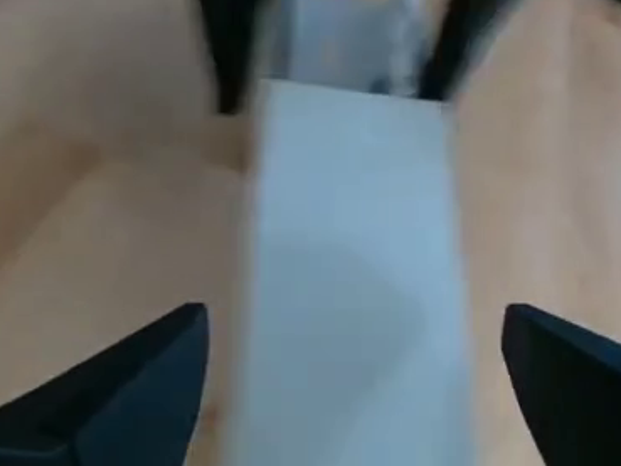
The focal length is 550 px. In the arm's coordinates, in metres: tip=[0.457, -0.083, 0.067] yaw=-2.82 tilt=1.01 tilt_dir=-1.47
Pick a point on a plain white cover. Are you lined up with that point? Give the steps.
Plain white cover: pixel (347, 226)
Spot straight below the gripper: (333, 358)
Gap right in the image: about 0.003 m
Gap up in the image: about 0.034 m
Image right, in the arm's axes = (cos(yaw), sin(yaw)) = (cos(-2.82), sin(-2.82)) = (-0.949, -0.316)
Image up, in the arm's axes = (-sin(yaw), cos(yaw)) = (0.316, -0.949)
Move = gap right * image right + gap up * image up = 0.003 * (-0.949, -0.316) + 0.034 * (0.316, -0.949) = (0.008, -0.033) m
Goal = tip + move = (0.457, -0.083) + (0.008, -0.033) = (0.465, -0.116) m
Length of the move = sqrt(0.008^2 + (-0.033)^2) = 0.034 m
Lined up (within 0.02 m)? 0.034 >= 0.02, so no
